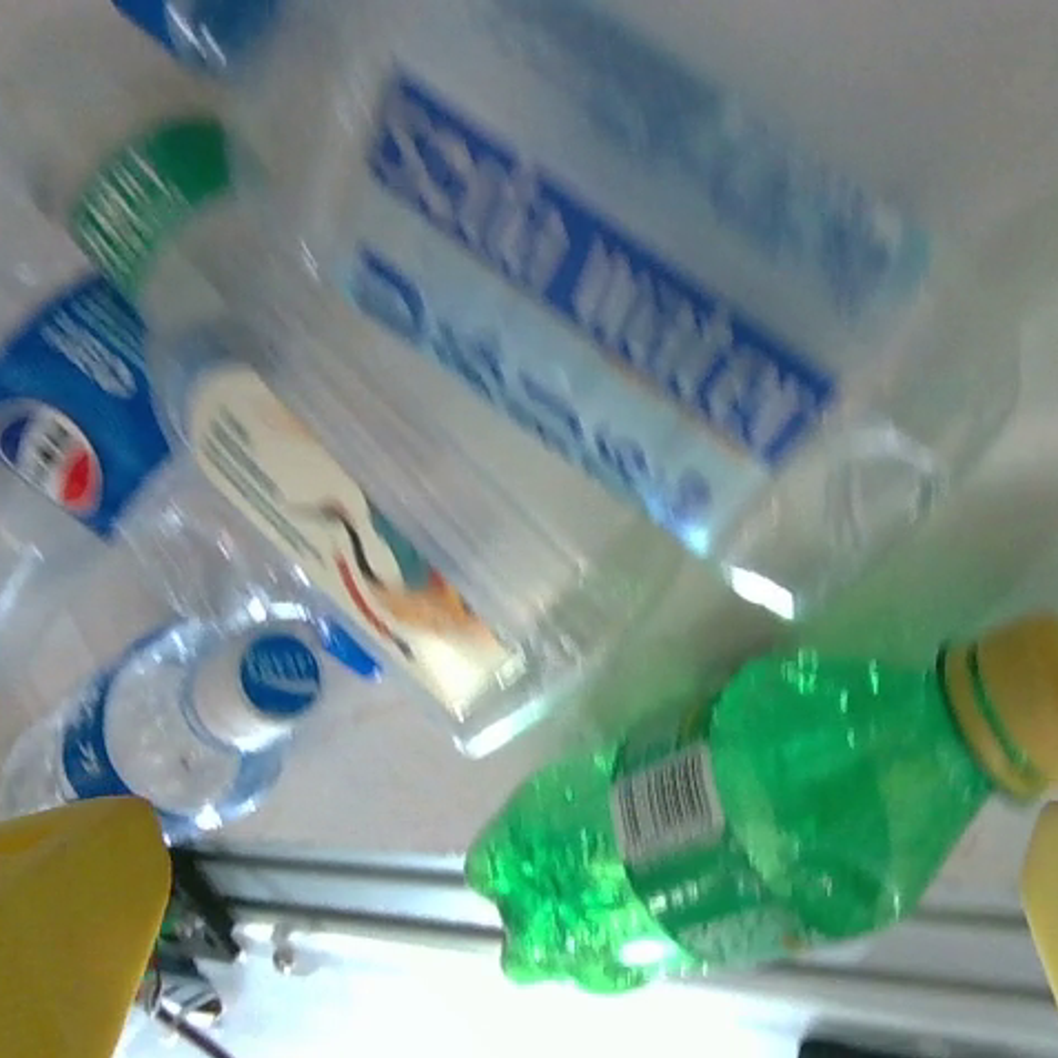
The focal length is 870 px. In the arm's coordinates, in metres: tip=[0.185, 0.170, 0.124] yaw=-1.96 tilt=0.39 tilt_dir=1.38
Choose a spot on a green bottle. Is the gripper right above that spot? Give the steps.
Green bottle: at (788, 810)
Where the gripper would land: (731, 569)
Gap right in the picture: about 0.014 m
Gap up in the picture: about -0.056 m
Picture right, in the arm's axes = (cos(yaw), sin(yaw)) = (cos(-1.96), sin(-1.96)) = (-0.379, -0.925)
Picture up, in the arm's axes = (-sin(yaw), cos(yaw)) = (0.925, -0.379)
Move = gap right * picture right + gap up * picture up = 0.014 * (-0.379, -0.925) + (-0.056) * (0.925, -0.379) = (-0.057, 0.008) m
Goal = tip + move = (0.185, 0.170) + (-0.057, 0.008) = (0.128, 0.178) m
Length of the move = sqrt((-0.057)^2 + 0.008^2) = 0.058 m
Lined up (within 0.02 m)? 0.058 >= 0.02, so no
